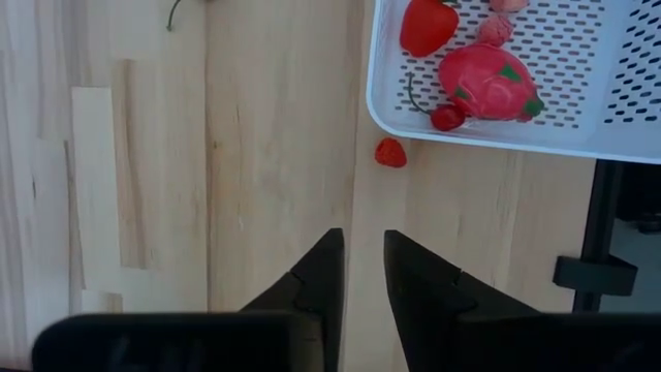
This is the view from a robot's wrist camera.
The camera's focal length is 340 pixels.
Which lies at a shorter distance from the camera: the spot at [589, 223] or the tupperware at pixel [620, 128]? tupperware at pixel [620, 128]
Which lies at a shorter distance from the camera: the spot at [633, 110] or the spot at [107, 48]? spot at [633, 110]
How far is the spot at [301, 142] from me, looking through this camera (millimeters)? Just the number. 299
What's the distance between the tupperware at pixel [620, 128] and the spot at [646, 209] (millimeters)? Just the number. 82
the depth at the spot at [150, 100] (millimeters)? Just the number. 308
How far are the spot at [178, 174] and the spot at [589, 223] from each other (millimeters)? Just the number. 369
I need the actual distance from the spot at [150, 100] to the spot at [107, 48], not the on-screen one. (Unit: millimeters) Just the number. 62
